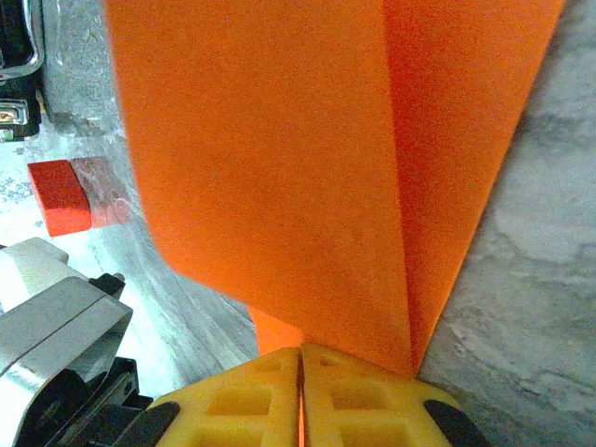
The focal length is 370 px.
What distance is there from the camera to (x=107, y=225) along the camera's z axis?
10.01 inches

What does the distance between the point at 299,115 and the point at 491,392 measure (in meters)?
0.059

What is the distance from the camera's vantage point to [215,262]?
10.4 cm

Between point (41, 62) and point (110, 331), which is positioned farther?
point (41, 62)

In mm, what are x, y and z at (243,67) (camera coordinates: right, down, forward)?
(-12, -33, 77)

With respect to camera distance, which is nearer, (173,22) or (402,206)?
(402,206)

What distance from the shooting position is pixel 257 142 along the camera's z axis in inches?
3.18

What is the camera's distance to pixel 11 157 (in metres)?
0.558

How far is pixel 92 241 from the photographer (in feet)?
1.034

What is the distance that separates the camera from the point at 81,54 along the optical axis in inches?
8.15

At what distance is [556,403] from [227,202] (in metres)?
0.076

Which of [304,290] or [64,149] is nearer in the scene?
[304,290]

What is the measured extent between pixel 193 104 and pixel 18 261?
0.276 ft

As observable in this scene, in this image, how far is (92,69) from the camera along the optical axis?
0.642 feet

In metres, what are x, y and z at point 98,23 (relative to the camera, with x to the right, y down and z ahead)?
(-0.094, -0.094, 0.172)

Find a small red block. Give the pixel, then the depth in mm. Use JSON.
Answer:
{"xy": [58, 197], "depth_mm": 279}

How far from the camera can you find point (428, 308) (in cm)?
6.5
